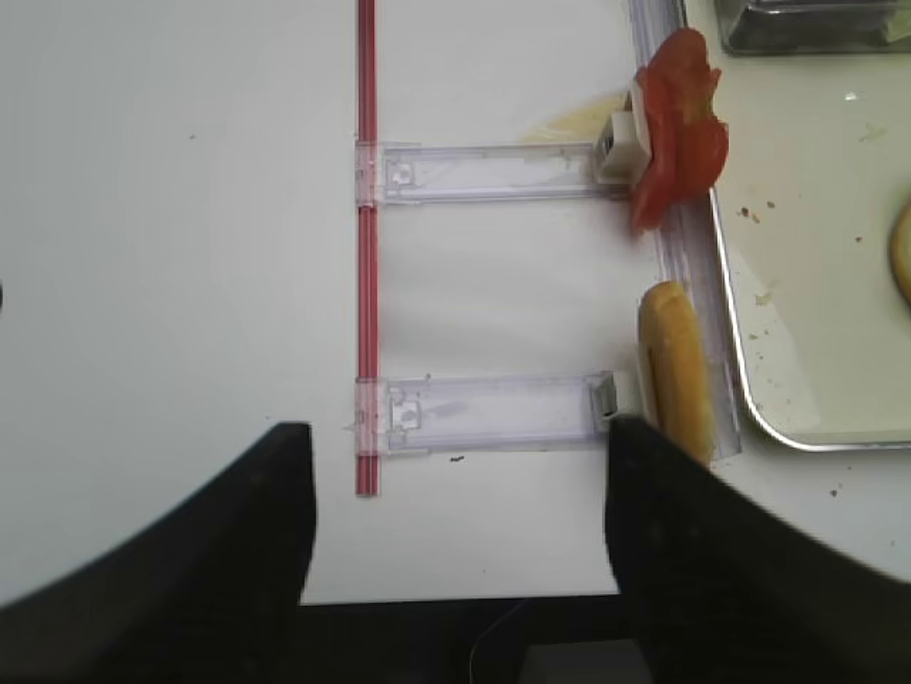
Given the gripper's current pointing direction, how far ahead of the fingertips is the red strip at 367,250?
1: 43.7cm 2: 26.4cm
2: 26.4cm
sideways move needed to align with the red strip at 367,250?
1: left: 4.7cm 2: right: 4.7cm
1: left: 4.7cm
